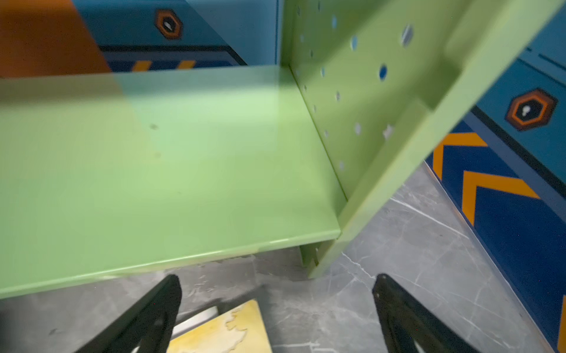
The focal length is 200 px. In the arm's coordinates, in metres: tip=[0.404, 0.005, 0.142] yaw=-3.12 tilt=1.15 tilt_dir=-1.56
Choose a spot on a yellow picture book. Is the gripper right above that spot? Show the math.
Yellow picture book: pixel (234, 332)
Going straight down, the gripper lands at: (273, 316)
Error right in the image ≈ -0.035 m
Error up in the image ≈ -0.013 m
Image right, in the arm's axes = (cos(yaw), sin(yaw)) = (cos(-3.12), sin(-3.12)) = (-1.000, -0.022)
Image up, in the arm's axes = (-sin(yaw), cos(yaw)) = (0.022, -1.000)
Move = error right × image right + error up × image up = -0.035 × (-1.000, -0.022) + (-0.013) × (0.022, -1.000) = (0.035, 0.014) m
Target = tip + move = (0.404, 0.005) + (0.035, 0.014) = (0.439, 0.019) m
Distance to move = √(0.035² + 0.014²) = 0.038 m
Lined up (within 0.02 m)? 0.038 ≥ 0.02, so no
